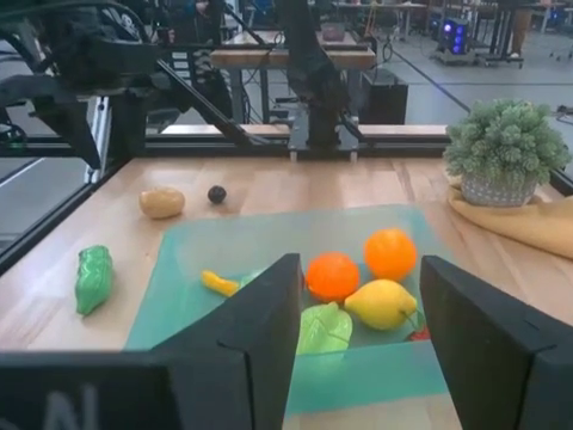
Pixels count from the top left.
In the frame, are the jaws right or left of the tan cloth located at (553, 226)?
Left.
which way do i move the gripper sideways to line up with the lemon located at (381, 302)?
Right.
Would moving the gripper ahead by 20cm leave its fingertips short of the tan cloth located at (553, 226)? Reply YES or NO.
YES.
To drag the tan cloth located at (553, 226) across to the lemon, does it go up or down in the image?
Down.
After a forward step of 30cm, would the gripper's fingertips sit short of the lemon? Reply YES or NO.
NO.
